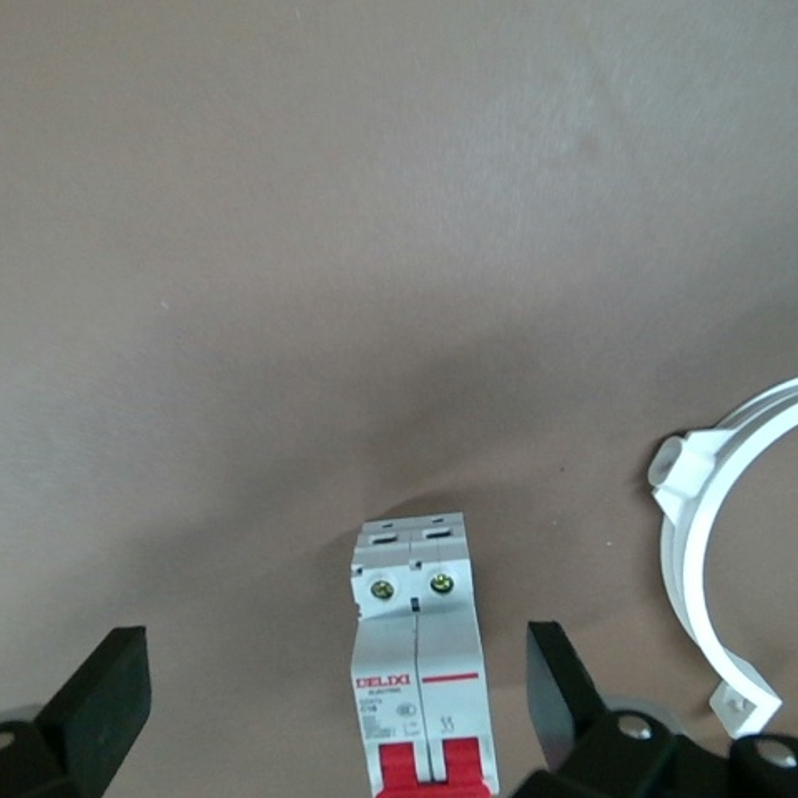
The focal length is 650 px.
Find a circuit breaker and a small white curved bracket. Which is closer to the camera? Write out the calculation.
Circuit breaker: pixel (416, 657), depth ~ 17.4 cm
Small white curved bracket: pixel (687, 544), depth ~ 20.4 cm
Comparison: 17.4 < 20.4
Closer: circuit breaker
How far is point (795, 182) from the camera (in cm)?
19.9
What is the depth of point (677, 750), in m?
0.100
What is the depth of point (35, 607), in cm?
25.5
